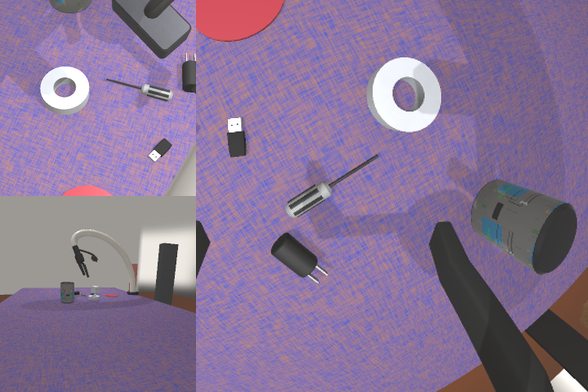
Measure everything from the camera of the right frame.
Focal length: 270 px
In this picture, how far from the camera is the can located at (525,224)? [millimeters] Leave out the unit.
230
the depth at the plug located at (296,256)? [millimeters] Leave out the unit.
222
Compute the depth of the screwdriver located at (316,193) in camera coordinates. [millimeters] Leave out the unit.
224
